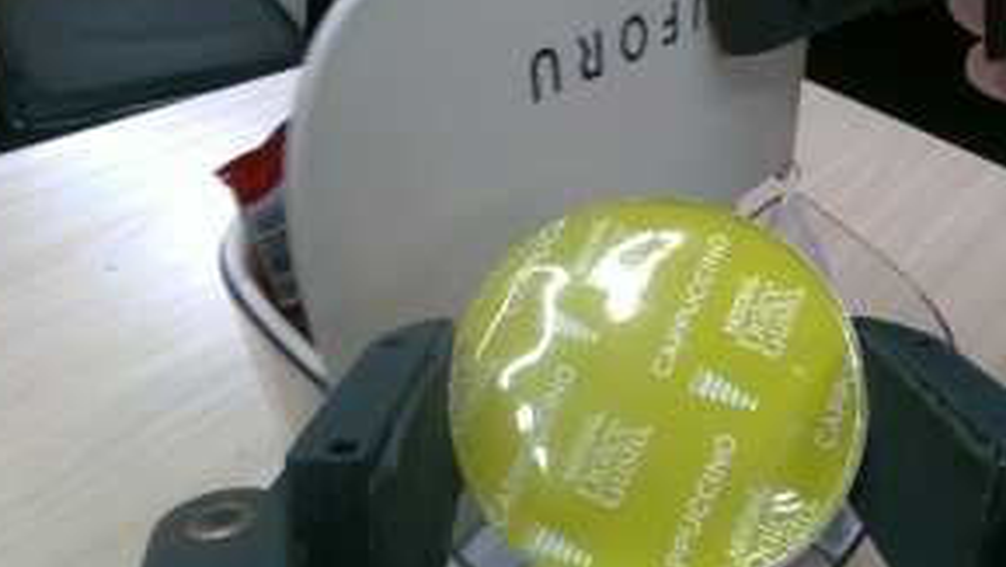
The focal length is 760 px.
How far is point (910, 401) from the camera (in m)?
0.08
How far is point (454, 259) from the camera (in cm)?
14.2
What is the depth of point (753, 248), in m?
0.09
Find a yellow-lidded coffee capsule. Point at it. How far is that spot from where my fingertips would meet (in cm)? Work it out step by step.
Where the fingertips would meet: pixel (642, 377), depth: about 11.4 cm
Yellow-lidded coffee capsule: pixel (656, 387), depth: about 8.5 cm
Forward = object depth - fingertip depth = 8.5 - 11.4 = -2.9 cm
Right of the fingertips: about -0.1 cm
Down from the fingertips: about -0.1 cm
Distance = sqrt(forward^2 + right^2 + down^2) = sqrt((-2.9)^2 + (-0.1)^2 + (-0.1)^2) = 2.9 cm
